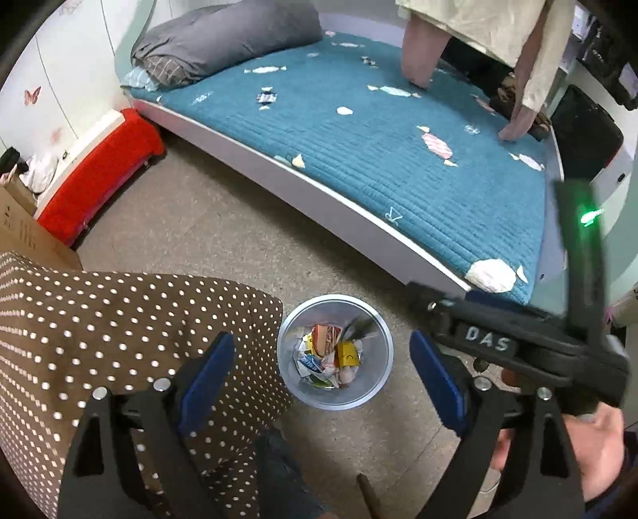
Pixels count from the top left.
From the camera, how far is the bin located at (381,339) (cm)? Estimated at 52.9 cm.
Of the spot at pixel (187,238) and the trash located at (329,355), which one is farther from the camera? That would be the spot at pixel (187,238).
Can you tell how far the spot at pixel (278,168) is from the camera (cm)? About 51.5 cm.
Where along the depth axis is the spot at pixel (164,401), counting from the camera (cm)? It's 6.1 cm away.
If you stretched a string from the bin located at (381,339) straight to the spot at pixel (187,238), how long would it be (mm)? approx 815 mm
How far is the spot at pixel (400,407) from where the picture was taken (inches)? The camera is 25.9 in from the spot at pixel (400,407).
